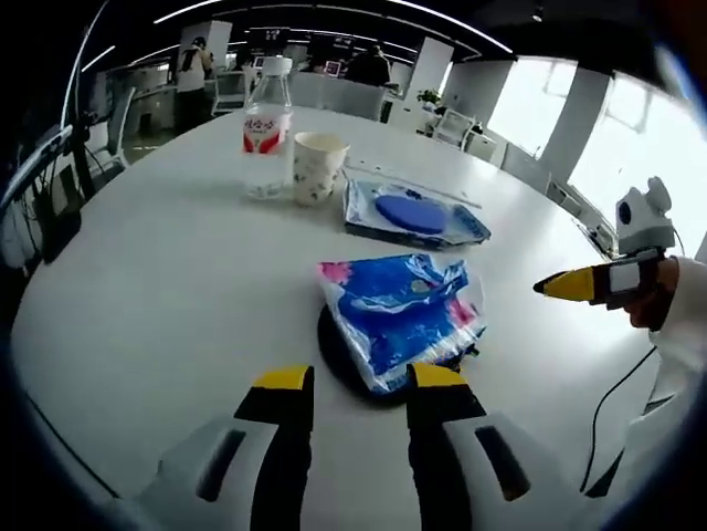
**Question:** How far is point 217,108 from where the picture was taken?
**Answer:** 1.840 meters

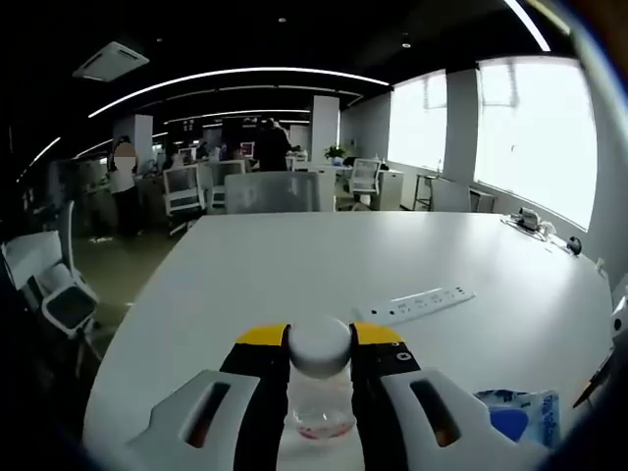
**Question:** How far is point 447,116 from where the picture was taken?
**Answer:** 2.330 meters

